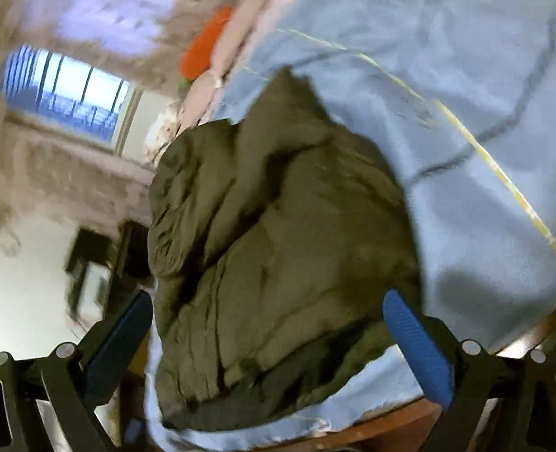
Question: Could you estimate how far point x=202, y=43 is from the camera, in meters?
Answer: The depth is 1.290m.

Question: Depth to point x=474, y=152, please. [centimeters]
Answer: Its depth is about 15.9cm.

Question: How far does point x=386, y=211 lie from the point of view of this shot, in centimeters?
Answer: I'd say 19.4cm.

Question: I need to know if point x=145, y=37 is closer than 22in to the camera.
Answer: No

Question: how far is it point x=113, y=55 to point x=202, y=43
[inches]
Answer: Close to 23.0in.

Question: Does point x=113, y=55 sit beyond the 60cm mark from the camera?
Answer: Yes

